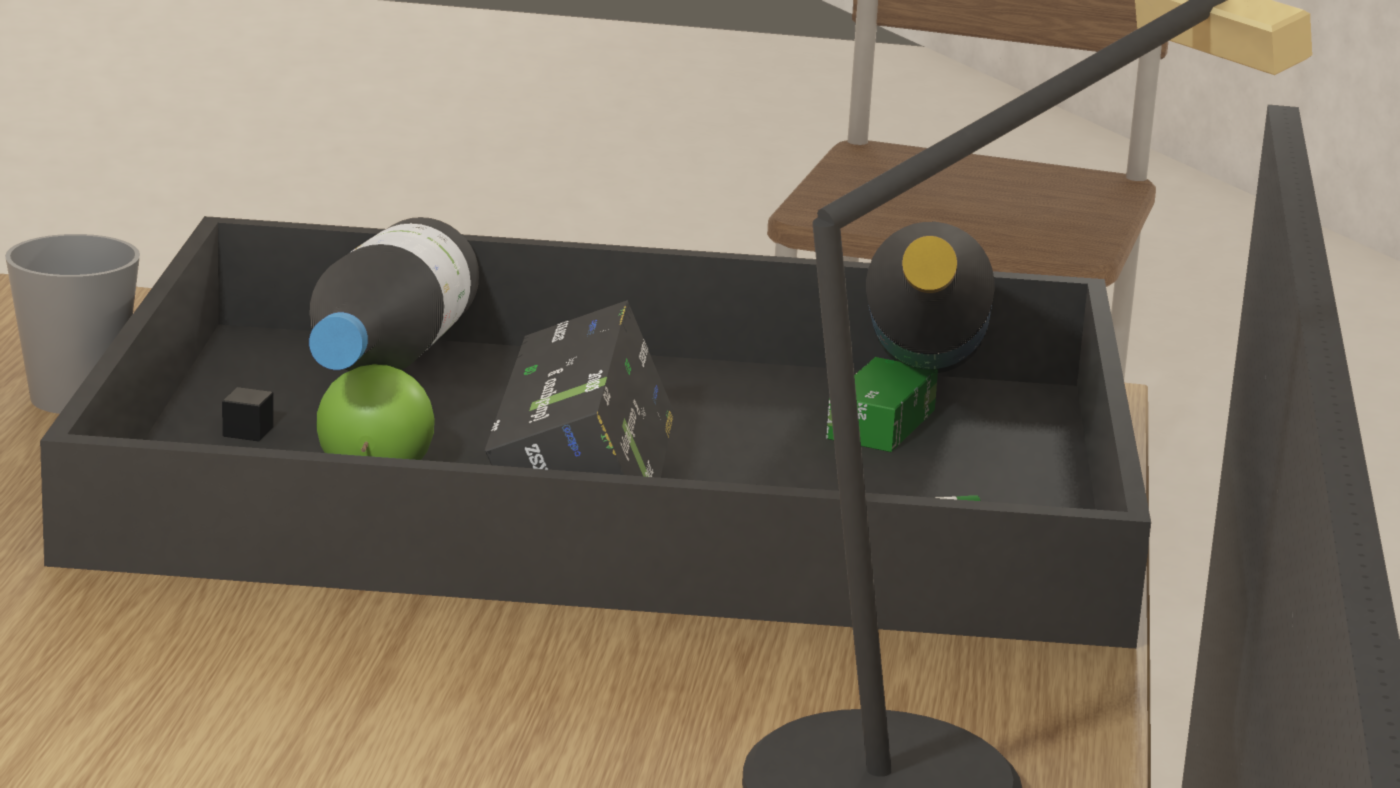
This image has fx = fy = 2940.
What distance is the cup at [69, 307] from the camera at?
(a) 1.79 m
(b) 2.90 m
(a)
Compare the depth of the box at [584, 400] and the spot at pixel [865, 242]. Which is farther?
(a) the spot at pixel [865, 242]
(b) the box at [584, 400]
(a)
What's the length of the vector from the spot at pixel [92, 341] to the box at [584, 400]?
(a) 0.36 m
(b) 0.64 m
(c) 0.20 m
(a)
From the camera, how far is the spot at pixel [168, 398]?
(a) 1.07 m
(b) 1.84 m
(b)
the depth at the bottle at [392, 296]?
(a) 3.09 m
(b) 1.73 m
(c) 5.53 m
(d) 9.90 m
(b)
